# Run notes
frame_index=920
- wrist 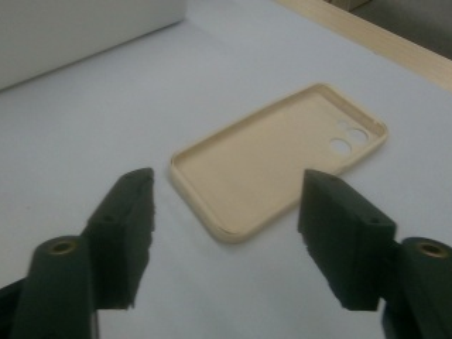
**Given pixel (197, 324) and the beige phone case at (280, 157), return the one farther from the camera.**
the beige phone case at (280, 157)

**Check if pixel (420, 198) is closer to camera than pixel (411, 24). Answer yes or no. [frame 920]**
yes

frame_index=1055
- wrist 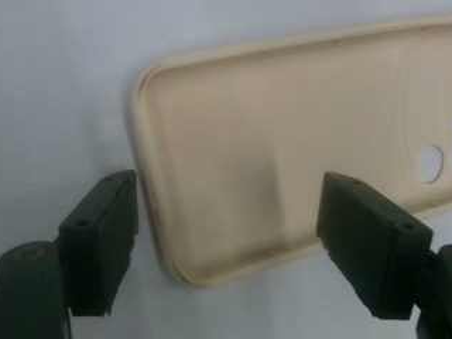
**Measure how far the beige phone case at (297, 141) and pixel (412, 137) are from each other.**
5.9 centimeters

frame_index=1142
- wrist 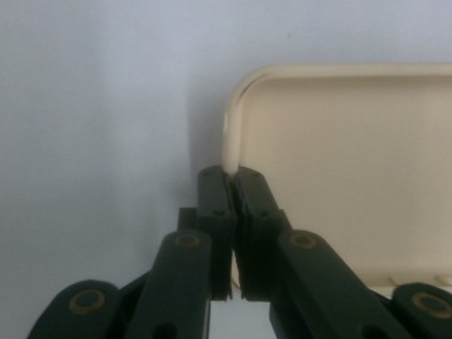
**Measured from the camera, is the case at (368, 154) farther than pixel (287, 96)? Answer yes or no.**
yes

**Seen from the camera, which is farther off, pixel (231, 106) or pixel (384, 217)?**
pixel (384, 217)

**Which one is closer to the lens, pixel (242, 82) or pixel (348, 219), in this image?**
pixel (242, 82)

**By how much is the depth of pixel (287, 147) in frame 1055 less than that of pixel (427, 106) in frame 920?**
17.0 centimeters

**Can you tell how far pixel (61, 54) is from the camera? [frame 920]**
27.3 centimeters

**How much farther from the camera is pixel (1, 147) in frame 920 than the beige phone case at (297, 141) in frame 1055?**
10.1 centimeters

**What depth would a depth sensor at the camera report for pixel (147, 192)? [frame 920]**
9.0 centimeters

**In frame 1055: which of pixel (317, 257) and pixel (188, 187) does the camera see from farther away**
pixel (317, 257)

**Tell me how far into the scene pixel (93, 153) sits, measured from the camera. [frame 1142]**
10.9 centimeters

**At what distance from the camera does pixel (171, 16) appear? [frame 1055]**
10.3 centimeters

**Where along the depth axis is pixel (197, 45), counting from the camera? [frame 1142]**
11.5 centimeters

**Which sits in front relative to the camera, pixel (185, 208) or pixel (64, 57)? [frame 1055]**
pixel (64, 57)

